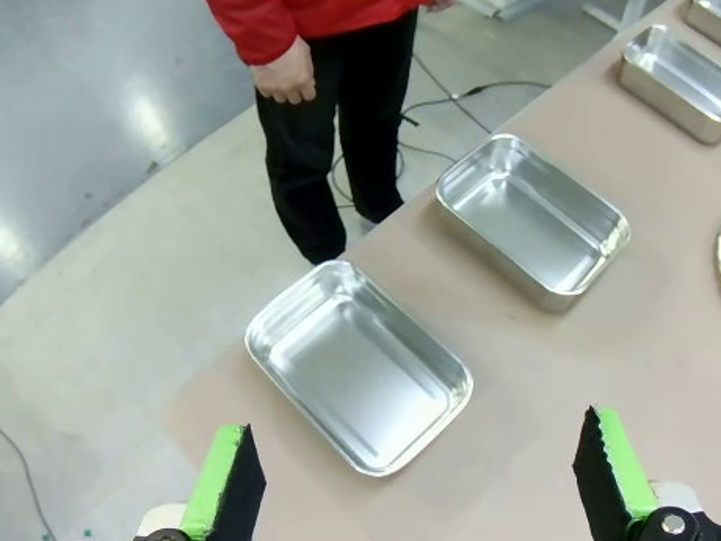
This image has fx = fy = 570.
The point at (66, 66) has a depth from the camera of 2.2 m.
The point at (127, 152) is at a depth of 1.9 m.
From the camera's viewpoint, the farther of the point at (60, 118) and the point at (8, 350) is the point at (60, 118).
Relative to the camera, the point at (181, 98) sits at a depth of 2.0 m.
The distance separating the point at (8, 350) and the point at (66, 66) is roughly 1.3 m.
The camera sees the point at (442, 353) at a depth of 0.5 m.
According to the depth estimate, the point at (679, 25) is 0.8 m from the camera.
